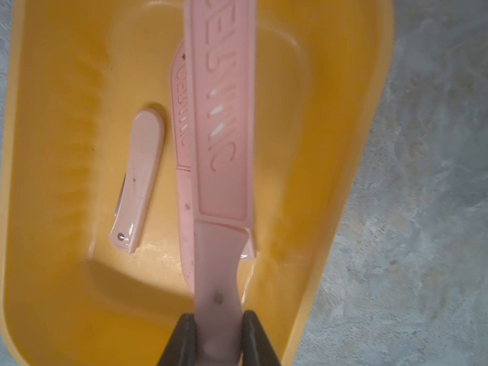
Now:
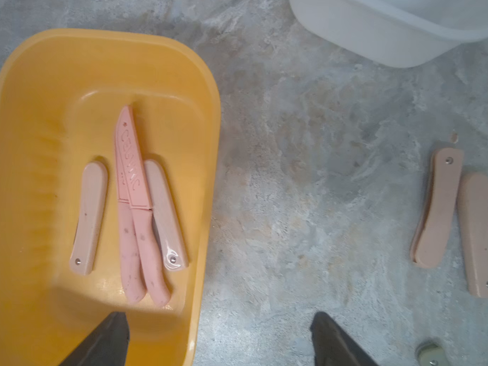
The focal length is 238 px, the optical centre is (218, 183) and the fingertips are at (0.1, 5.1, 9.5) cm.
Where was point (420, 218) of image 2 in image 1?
out of view
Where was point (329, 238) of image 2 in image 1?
[433, 246]
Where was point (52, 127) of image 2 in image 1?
[92, 50]
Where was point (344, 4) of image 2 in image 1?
out of view
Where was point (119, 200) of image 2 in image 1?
[178, 166]
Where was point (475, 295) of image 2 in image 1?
out of view
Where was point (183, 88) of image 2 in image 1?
[289, 16]
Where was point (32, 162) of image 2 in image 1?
[66, 100]
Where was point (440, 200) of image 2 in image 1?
out of view
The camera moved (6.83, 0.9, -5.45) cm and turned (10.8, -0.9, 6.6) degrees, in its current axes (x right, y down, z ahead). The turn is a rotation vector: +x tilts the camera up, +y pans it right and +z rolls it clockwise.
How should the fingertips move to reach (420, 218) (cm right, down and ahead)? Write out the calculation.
Same point in image 1: out of view, so can't triangulate
Depth ≈ 21.5 cm
Right of the camera ≈ 18.3 cm
Down from the camera ≈ 2.9 cm
Offset = (right, down, depth) − fingertips = (18.3, 2.9, 21.5) − (0.1, 5.1, 9.5) = (18.2, -2.2, 12.0) cm
Between the fingers? no
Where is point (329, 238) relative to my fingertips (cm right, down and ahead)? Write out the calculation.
Same point in image 1: (433, 246)
Lens distortion: small
Without the rotation = (433, 246) rotated by (-10.8, 0.9, -6.6) degrees = (463, 270)
Shift in x = 463 − 329 = 134 px
Pixels from centre = 463 − 218 = 245 px
Depth = (focal length × move right − pixels from centre × move ahead) ÷ shift = (238 × 6.83 − 245 × (-5.45)) ÷ 134 = (1625.54 − (-1335.25)) ÷ 134 = 2960.79 ÷ 134 = 22.1 cm
Right of the camera ≈ 10.4 cm
Down from the camera ≈ 4.8 cm
Offset = (right, down, depth) − fingertips = (10.4, 4.8, 22.1) − (0.1, 5.1, 9.5) = (10.3, -0.3, 12.6) cm
Between the fingers? no
